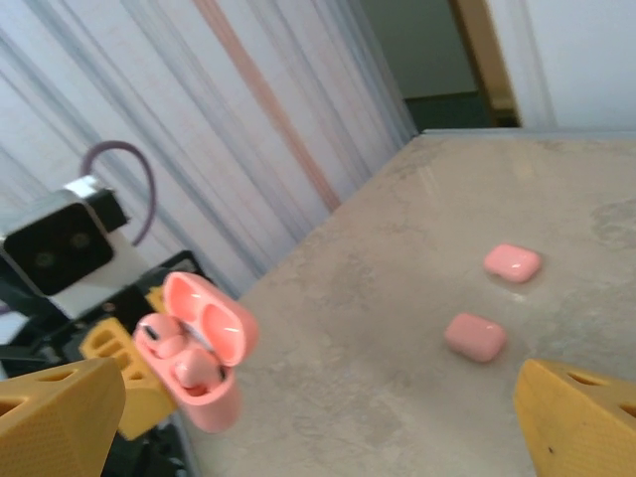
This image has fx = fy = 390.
Q: Which sits further from the lens, the point at (245, 452) or the point at (145, 321)?
A: The point at (245, 452) is farther.
Q: Camera-wise, the point at (257, 449) or the point at (51, 427), which is closer?
A: Closer: the point at (51, 427)
Q: What's the camera's distance to the point at (190, 57)?
A: 68.9 cm, roughly.
